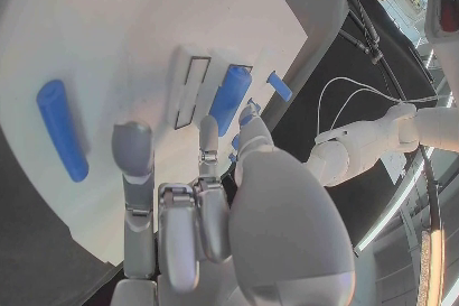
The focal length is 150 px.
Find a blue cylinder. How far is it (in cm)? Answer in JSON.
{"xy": [237, 80], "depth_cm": 11.6}
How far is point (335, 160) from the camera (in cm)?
29.3
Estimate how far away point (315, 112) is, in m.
0.675
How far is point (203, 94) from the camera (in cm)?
11.7
